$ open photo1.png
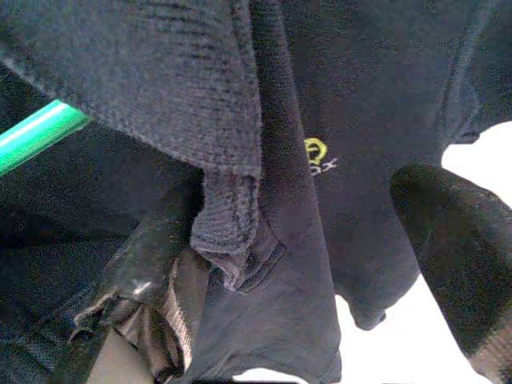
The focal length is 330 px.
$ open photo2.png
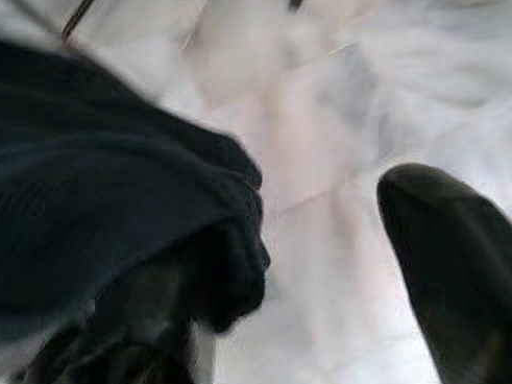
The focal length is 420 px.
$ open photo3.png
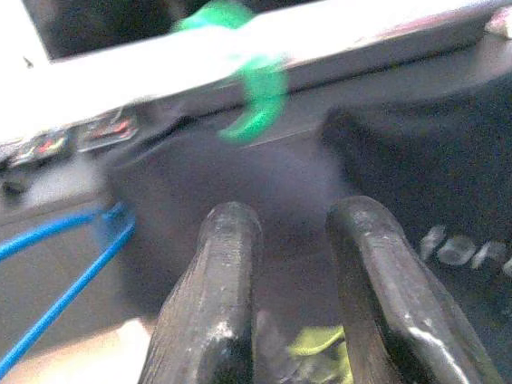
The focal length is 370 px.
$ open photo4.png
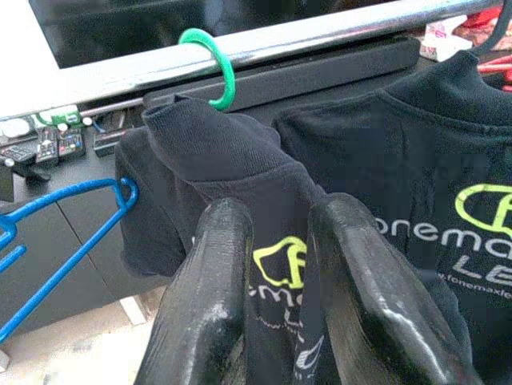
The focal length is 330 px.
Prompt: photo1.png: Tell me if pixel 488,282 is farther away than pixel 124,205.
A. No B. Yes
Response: A.

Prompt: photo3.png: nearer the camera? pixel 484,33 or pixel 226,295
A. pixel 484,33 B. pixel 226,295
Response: B.

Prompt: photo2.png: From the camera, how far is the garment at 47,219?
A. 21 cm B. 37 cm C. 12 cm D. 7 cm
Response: D.

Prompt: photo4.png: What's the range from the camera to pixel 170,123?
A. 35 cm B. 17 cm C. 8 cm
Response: B.

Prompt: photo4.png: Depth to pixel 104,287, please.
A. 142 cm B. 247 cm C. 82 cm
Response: C.

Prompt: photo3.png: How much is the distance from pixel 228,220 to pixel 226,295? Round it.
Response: 2 cm

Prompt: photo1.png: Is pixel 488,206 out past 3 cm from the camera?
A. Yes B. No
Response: A.

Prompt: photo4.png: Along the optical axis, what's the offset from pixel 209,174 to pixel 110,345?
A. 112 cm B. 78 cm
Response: B.

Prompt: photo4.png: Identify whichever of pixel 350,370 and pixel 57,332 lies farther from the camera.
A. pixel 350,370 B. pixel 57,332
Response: B.

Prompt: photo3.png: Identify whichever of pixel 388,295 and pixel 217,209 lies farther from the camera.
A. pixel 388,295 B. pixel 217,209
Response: B.

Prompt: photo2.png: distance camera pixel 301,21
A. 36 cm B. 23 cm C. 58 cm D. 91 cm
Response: D.

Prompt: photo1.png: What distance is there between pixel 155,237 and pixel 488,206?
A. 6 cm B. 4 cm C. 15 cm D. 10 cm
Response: A.

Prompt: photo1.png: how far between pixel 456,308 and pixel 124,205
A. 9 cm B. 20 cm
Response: A.

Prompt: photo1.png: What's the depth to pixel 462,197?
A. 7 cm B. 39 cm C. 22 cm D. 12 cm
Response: A.

